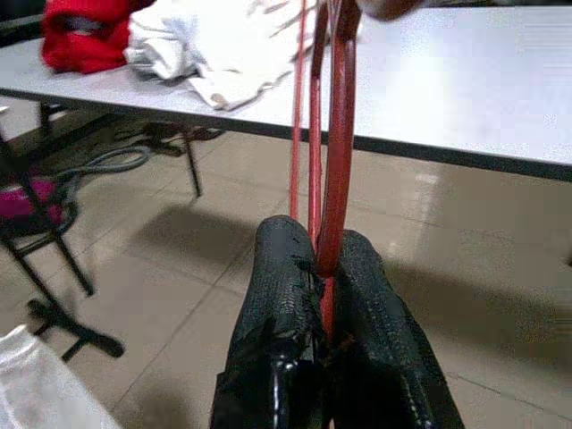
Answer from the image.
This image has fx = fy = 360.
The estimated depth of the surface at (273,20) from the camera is 0.515 m.
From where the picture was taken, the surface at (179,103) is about 0.438 m away.
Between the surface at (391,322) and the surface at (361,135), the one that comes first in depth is the surface at (391,322).
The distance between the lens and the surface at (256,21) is 0.499 m.
